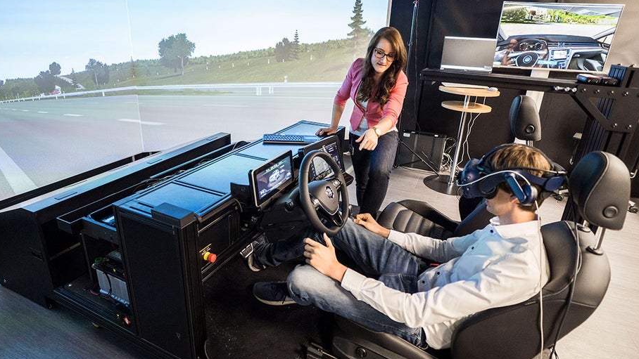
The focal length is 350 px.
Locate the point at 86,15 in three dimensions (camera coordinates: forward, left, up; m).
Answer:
(3.95, 2.67, 1.89)

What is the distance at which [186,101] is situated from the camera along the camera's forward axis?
7083 millimetres

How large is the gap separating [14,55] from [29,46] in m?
0.23

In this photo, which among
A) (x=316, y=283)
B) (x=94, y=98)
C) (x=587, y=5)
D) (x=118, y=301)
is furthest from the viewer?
(x=94, y=98)

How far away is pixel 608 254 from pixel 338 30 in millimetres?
4170

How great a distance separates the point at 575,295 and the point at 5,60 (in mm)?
4269

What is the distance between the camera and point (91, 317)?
1.80 meters

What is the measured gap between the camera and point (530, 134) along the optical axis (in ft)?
7.51

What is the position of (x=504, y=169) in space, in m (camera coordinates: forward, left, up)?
(1.18, -0.63, 0.03)

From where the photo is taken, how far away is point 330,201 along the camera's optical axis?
1464 millimetres

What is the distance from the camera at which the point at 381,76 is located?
2.43m

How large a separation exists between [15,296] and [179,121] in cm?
447

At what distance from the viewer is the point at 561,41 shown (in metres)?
3.89

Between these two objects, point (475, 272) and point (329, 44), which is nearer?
point (475, 272)

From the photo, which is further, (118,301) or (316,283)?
(118,301)

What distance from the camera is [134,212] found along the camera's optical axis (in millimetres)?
1362

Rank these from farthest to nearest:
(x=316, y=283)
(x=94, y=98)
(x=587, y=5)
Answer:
(x=94, y=98) > (x=587, y=5) > (x=316, y=283)

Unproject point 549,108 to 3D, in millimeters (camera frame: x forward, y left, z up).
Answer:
(4163, -2770, 857)

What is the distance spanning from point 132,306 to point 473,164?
5.34ft

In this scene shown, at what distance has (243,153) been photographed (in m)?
2.19

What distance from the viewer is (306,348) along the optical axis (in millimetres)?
1725

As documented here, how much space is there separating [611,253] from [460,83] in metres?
2.10

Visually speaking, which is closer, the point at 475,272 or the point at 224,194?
the point at 475,272
